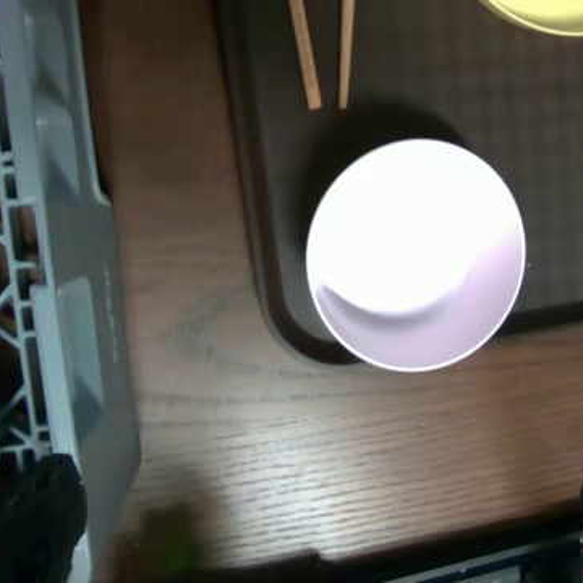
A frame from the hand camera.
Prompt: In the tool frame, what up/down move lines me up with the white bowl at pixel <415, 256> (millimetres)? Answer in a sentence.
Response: The up/down offset of the white bowl at pixel <415, 256> from the tool axis, in the gripper's frame, is 47mm down.

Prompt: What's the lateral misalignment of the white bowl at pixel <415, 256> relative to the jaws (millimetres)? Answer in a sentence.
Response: Measured left/right from the fingertips, the white bowl at pixel <415, 256> sits 55mm right.

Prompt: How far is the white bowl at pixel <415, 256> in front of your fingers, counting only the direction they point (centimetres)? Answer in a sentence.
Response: Moving straight along its axis, the tool tip reaches the level of the white bowl at pixel <415, 256> after 22.1cm.

